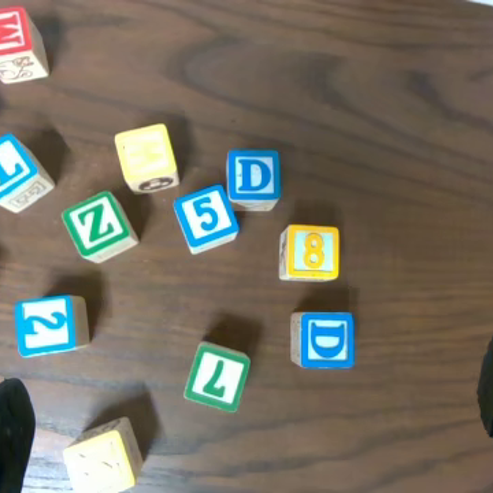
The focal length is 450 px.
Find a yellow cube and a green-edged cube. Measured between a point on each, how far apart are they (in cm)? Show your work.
Yellow cube: at (145, 152), depth ≈ 25.9 cm
Green-edged cube: at (221, 364), depth ≈ 24.5 cm
Gap in the image plane ≈ 12.8 cm
Depth gap = 25.9 - 24.5 = 1.4 cm
Distance = √(gap in the image plane² + depth gap²) = √(12.8² + 1.4²) = 12.9 cm
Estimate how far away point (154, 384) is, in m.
0.269
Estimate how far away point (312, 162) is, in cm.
30.0
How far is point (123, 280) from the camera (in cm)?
27.6
